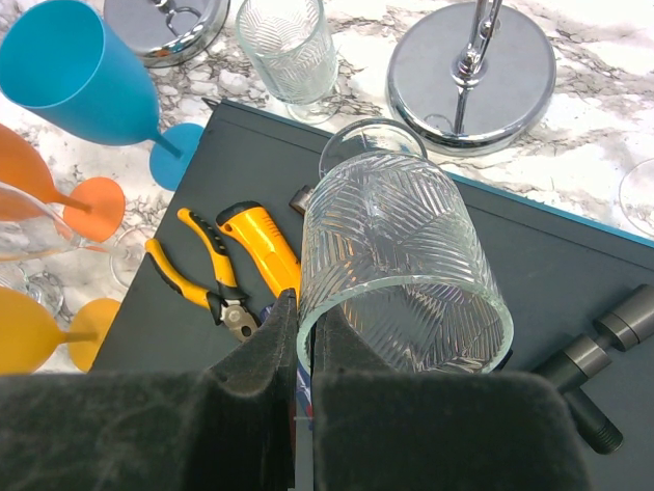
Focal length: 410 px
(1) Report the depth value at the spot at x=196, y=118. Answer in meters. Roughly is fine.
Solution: Approx. 0.43 m
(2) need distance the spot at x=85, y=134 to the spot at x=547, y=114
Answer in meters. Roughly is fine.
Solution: Approx. 0.38 m
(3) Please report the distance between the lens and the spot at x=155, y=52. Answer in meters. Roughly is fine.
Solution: Approx. 0.44 m
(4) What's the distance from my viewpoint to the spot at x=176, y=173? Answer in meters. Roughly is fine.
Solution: Approx. 0.42 m
